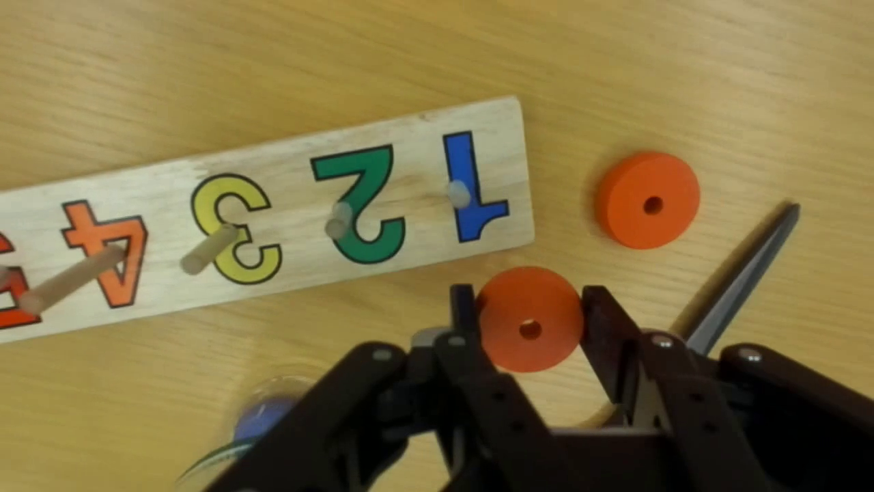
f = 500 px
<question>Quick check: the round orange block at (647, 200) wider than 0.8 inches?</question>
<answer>yes</answer>
